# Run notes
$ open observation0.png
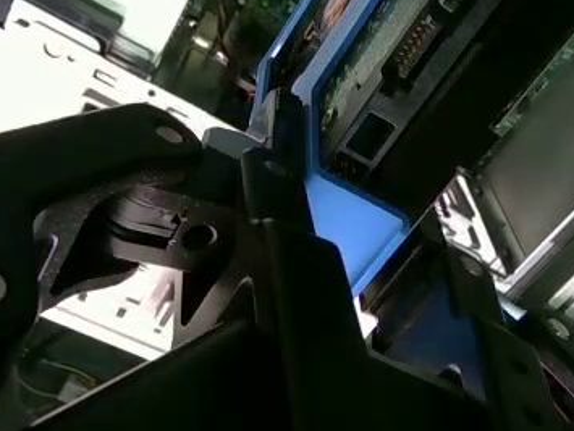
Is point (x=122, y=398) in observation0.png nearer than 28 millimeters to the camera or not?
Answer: No.
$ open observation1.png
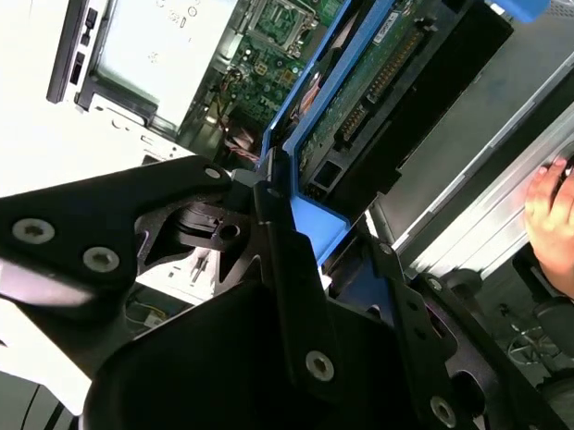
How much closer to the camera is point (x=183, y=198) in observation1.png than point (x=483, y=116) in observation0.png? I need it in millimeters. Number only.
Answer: 29
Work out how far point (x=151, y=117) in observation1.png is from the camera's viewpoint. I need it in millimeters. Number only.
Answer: 301
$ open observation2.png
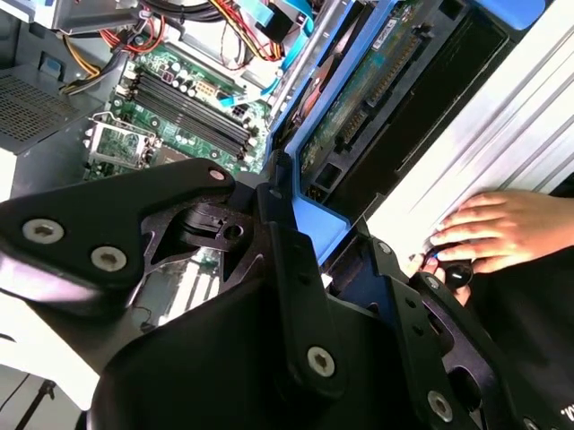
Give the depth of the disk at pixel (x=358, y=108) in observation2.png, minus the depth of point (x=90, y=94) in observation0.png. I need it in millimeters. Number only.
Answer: -189
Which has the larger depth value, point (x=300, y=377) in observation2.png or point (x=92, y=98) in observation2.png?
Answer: point (x=92, y=98) in observation2.png
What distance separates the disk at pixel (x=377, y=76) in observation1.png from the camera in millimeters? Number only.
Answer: 119
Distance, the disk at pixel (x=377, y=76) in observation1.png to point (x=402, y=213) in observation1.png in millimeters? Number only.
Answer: 293
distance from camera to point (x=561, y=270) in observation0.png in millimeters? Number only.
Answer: 363
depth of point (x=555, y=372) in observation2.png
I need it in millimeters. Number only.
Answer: 484
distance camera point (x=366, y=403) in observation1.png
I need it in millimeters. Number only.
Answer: 71
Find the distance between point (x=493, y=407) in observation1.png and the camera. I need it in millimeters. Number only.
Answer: 90
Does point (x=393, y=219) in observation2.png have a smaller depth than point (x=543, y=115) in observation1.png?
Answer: No.
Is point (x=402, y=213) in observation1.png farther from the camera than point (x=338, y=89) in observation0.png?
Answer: Yes.
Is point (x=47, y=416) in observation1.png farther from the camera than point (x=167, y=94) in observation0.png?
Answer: Yes.
